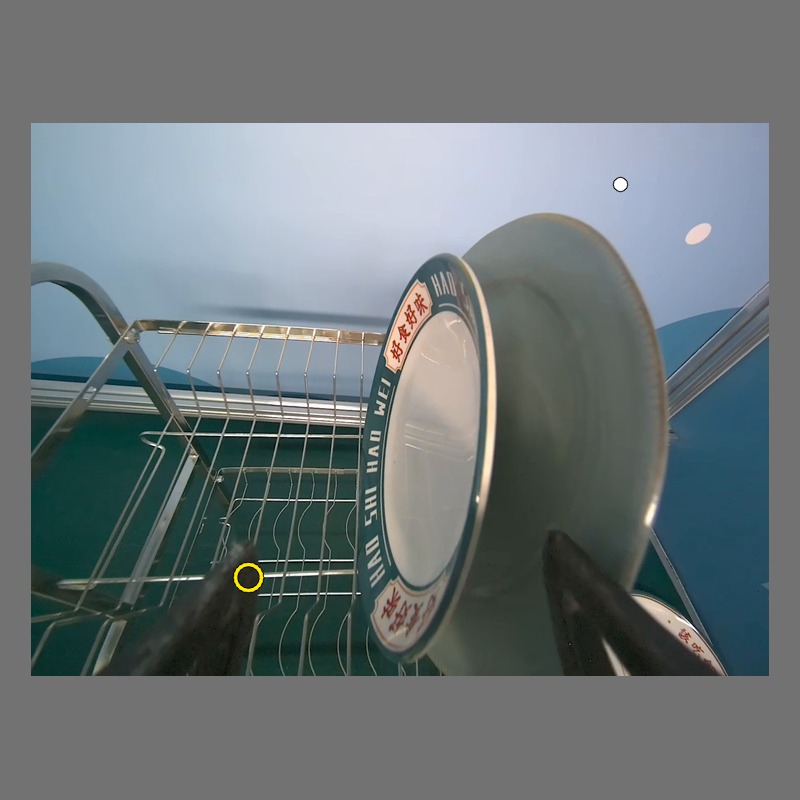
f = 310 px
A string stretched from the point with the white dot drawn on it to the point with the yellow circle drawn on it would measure 46.6 cm.
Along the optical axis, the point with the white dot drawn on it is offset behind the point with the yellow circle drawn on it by 24.6 cm.
